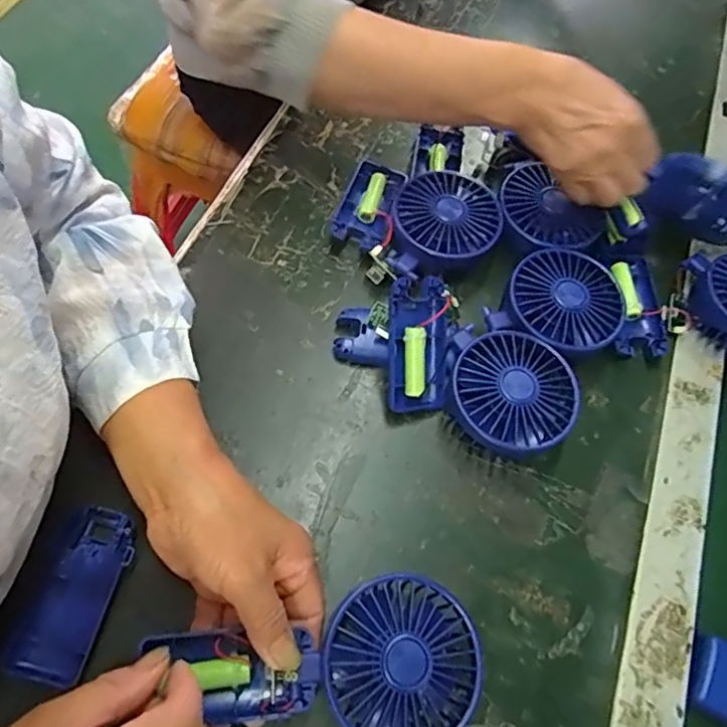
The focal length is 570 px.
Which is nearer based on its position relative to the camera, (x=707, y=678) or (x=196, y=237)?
(x=707, y=678)

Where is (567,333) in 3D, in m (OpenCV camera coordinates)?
(0.152, -0.023, 0.430)

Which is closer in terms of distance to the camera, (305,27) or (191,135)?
(305,27)

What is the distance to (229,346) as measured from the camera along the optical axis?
439 millimetres

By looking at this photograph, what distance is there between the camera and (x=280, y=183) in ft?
1.663

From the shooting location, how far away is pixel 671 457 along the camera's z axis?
0.422 m

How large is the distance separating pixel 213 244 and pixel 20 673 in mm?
317

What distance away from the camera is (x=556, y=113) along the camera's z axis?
40.6 cm

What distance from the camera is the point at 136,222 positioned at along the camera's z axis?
365mm

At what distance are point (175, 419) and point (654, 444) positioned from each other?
0.338 m

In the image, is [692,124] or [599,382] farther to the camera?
[692,124]

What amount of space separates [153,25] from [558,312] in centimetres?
184.3

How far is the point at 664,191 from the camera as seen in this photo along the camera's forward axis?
1.544ft

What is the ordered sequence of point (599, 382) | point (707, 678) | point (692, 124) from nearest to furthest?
1. point (707, 678)
2. point (599, 382)
3. point (692, 124)

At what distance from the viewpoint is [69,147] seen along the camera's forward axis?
0.349m

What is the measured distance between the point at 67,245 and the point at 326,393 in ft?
0.642

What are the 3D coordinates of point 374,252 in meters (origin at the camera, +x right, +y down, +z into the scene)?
(0.009, -0.088, 0.454)

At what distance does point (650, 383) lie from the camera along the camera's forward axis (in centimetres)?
44.7

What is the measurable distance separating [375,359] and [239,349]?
0.341ft

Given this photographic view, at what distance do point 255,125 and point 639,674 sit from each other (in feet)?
2.242

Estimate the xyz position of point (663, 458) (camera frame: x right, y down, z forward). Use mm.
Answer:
(216, 68, 421)

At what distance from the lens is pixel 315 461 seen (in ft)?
1.323

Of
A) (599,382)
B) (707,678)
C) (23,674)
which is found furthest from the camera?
(599,382)
